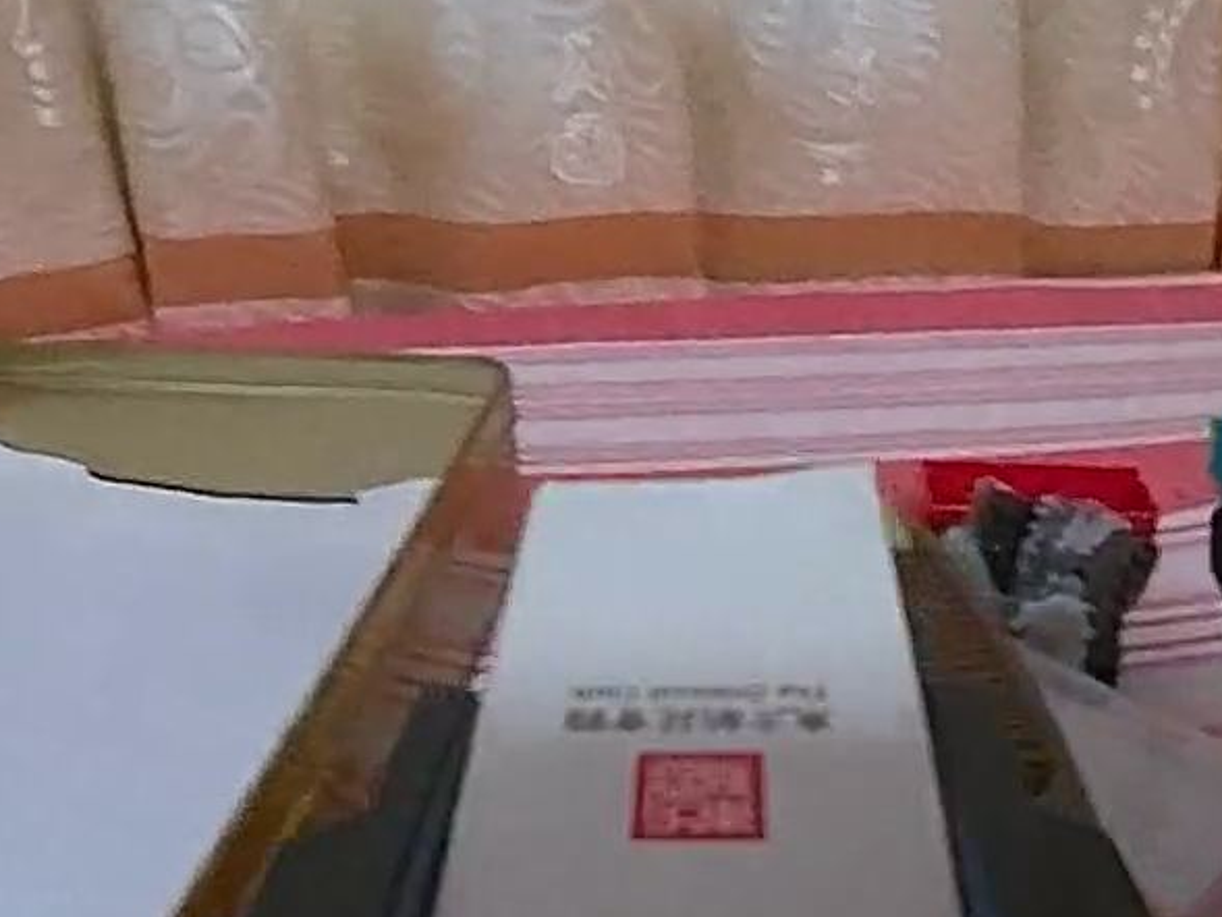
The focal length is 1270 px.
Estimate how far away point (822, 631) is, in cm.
12.0
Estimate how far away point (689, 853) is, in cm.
9.4
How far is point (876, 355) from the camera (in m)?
0.490
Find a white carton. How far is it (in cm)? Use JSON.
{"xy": [702, 913], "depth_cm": 8.8}
